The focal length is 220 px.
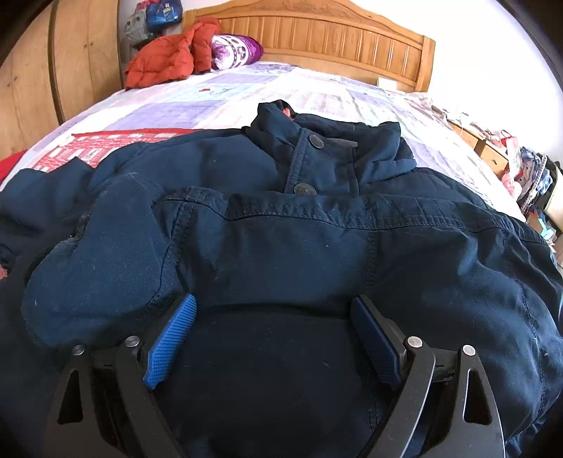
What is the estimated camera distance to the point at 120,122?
0.389 m

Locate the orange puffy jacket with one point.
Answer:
(162, 60)

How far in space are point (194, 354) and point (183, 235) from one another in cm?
6.4

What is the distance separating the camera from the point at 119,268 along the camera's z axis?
8.5 cm

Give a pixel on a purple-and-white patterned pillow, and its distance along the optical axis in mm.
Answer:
(236, 51), 934 mm

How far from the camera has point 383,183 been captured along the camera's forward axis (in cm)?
16.8

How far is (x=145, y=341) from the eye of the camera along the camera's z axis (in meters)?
0.062

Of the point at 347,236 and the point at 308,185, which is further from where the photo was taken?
the point at 308,185

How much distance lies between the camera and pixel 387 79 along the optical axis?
113.3 centimetres

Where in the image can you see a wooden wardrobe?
[53,70]

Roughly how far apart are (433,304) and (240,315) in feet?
0.321

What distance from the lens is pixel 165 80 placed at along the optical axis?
753mm

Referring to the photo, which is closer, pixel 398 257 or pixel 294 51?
pixel 398 257

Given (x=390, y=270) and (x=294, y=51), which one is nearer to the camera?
(x=390, y=270)

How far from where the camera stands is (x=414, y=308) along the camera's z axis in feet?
0.296

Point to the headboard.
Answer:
(317,39)

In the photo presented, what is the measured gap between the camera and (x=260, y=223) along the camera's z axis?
0.115 metres

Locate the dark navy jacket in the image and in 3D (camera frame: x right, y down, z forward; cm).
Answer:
[352,254], at (4.1, 0.9, 11.3)

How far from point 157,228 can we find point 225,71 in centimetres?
123.5

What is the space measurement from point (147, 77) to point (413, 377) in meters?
1.356

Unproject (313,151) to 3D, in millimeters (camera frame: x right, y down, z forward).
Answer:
(34, -78, 185)

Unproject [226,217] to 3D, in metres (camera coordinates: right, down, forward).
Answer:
(-0.028, -0.011, 0.120)
